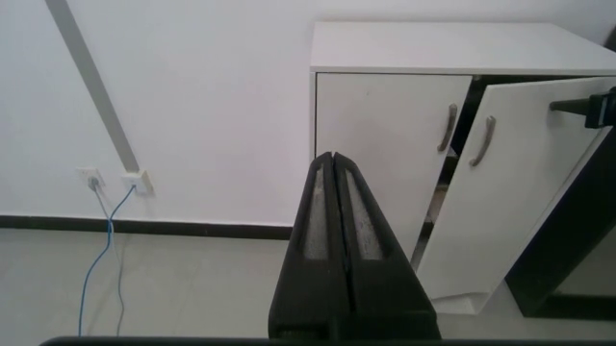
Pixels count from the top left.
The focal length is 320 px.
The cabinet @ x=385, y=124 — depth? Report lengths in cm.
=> 60.3 cm from the camera.
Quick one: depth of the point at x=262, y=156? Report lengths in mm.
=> Close to 1048 mm.
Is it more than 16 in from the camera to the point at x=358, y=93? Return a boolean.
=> true
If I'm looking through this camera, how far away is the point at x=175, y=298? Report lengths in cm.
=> Looks like 113.5 cm.
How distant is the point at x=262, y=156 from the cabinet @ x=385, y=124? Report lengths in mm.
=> The distance is about 537 mm.
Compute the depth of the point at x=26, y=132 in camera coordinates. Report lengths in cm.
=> The point at x=26, y=132 sits about 103.0 cm away.
